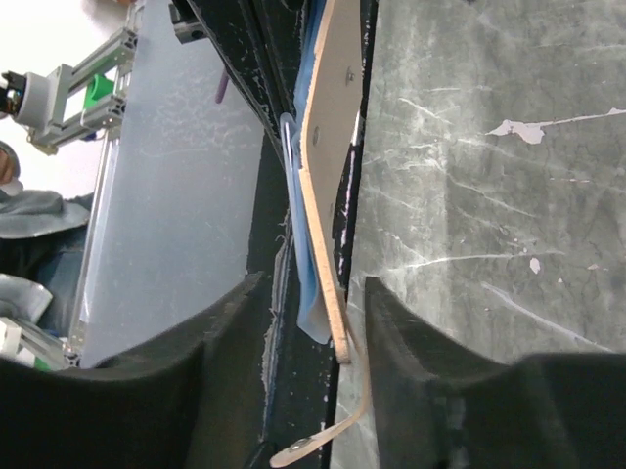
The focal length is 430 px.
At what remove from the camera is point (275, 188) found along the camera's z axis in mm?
399

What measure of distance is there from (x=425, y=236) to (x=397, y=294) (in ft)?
0.15

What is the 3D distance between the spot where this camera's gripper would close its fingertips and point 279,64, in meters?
0.08

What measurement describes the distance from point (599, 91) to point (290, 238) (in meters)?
0.25

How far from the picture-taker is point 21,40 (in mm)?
2132

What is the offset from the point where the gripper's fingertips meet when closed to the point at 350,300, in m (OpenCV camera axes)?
(0.029, 0.032, 0.174)

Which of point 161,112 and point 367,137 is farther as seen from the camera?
point 161,112

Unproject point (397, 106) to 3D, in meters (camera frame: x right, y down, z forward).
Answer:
(0.065, -0.098, 0.323)

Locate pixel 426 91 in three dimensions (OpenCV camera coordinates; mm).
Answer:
(83, -105, 307)

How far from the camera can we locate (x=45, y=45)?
2197mm

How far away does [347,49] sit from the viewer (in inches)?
6.51

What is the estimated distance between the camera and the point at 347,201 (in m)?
0.34

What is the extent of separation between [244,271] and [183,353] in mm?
336

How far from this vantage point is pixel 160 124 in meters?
0.60

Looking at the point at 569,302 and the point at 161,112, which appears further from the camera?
the point at 161,112

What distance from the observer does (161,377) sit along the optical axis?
61 mm

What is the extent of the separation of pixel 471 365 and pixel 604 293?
18.6cm

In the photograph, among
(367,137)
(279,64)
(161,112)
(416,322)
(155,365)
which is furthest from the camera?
(161,112)

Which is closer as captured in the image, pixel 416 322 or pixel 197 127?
pixel 416 322

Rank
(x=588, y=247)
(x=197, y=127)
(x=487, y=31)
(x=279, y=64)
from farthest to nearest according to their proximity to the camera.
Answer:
(x=197, y=127) → (x=487, y=31) → (x=588, y=247) → (x=279, y=64)

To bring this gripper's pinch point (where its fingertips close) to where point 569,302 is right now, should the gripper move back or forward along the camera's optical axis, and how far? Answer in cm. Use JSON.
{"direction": "forward", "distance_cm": 7.1}

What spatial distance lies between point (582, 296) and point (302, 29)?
0.628 feet

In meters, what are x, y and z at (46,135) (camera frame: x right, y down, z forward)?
(-0.559, -0.208, 0.903)

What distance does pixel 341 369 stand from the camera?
12.49 inches

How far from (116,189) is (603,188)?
25.68 inches

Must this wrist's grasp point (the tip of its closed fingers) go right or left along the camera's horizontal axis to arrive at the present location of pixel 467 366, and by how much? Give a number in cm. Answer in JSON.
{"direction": "right", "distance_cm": 2.6}

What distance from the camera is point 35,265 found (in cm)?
98.3
